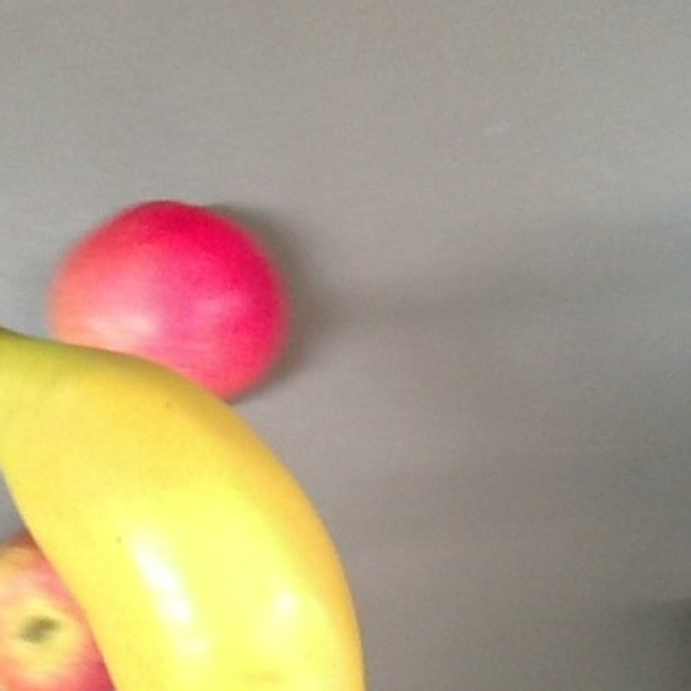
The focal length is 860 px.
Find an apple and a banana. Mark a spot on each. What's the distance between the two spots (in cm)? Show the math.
Apple: at (167, 284), depth ≈ 26.7 cm
Banana: at (171, 521), depth ≈ 11.8 cm
Gap across the image ≈ 6.6 cm
Depth gap = 26.7 − 11.8 = 14.9 cm
Straight-line distance = √(gap across the image² + depth gap²) = √(6.6² + 14.9²) = 16.3 cm
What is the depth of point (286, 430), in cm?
34.3
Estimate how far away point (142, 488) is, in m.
0.120
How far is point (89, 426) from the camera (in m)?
0.123
